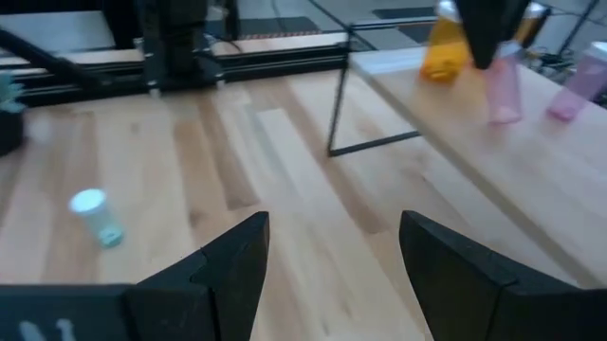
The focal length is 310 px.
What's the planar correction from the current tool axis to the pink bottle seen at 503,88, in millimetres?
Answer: right 146, up 32
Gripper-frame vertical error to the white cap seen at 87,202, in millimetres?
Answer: down 65
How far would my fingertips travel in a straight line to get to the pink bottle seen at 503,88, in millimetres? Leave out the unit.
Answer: 218
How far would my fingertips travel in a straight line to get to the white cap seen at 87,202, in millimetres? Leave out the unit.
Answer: 262
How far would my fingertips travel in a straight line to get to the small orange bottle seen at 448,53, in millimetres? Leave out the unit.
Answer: 251
